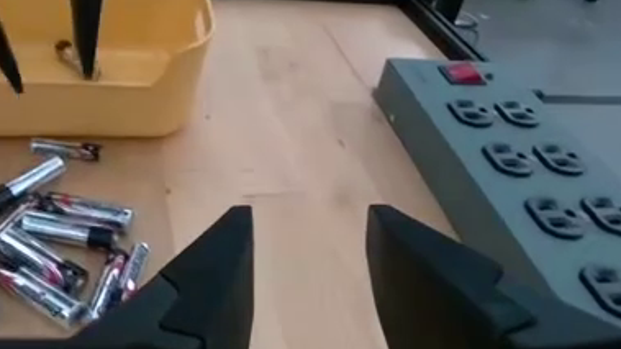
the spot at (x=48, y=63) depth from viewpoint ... 389 mm
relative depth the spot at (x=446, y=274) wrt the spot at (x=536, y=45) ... -2718 mm
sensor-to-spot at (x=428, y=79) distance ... 414 mm
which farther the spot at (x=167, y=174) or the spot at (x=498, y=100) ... the spot at (x=498, y=100)
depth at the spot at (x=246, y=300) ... 97 mm
